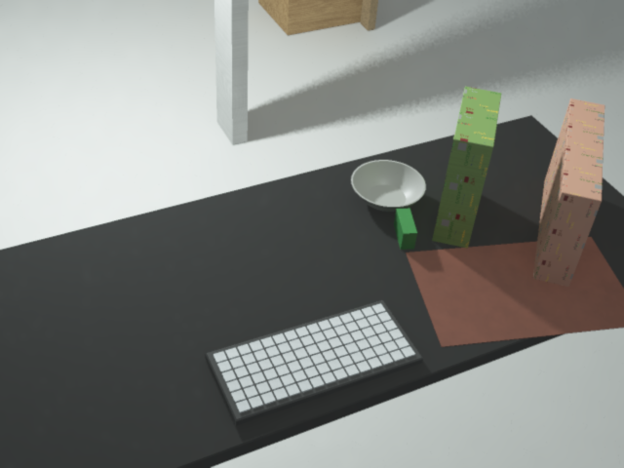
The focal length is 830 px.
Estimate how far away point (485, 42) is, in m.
3.425
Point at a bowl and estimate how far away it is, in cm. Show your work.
Location: (388, 184)
Edge pixels: (352, 185), (425, 185)
Size in pixels = 425 - 352 = 73 px
Real size ≈ 13.5 cm
Distance from the camera = focal length * real size / size in pixels = 830 * 13.5 / 73 = 153.5 cm
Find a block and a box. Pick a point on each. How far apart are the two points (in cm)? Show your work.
Block: pixel (405, 228), depth ≈ 143.7 cm
Box: pixel (467, 166), depth ≈ 135.2 cm
Gap in the image plane ≈ 13.6 cm
Depth gap = 143.7 - 135.2 = 8.5 cm
Straight-line distance = sqrt(gap in the image plane^2 + depth gap^2) = sqrt(13.6^2 + 8.5^2) = 16.0 cm
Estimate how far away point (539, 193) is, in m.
1.593
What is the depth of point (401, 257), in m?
1.438
